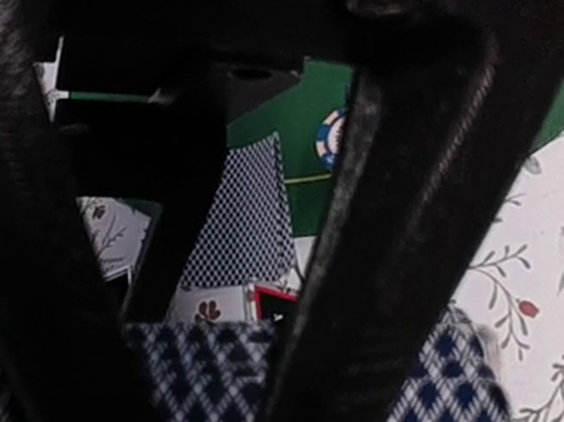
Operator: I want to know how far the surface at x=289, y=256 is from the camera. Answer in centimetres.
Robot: 32.3 centimeters
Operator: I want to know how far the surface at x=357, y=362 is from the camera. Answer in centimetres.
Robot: 4.8 centimeters
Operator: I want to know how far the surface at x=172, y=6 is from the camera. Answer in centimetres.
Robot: 4.4 centimeters
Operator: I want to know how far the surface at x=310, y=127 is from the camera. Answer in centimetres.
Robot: 35.9 centimeters
